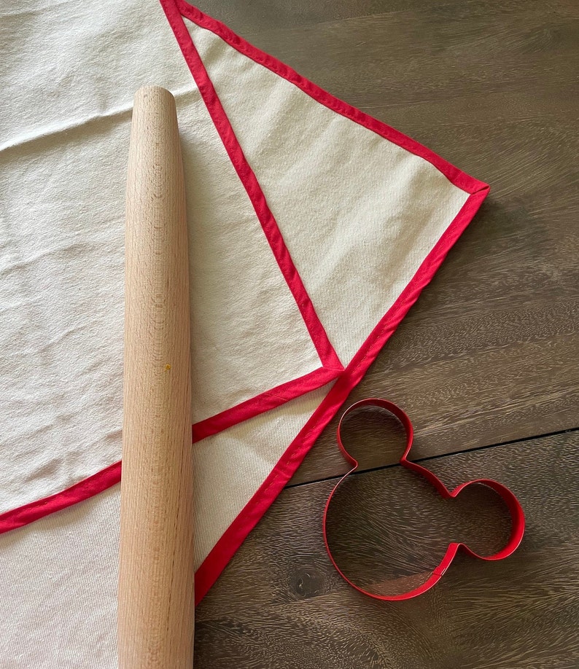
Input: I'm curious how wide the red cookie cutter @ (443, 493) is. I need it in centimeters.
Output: 10.0
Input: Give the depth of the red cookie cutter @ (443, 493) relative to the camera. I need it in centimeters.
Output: 41.4
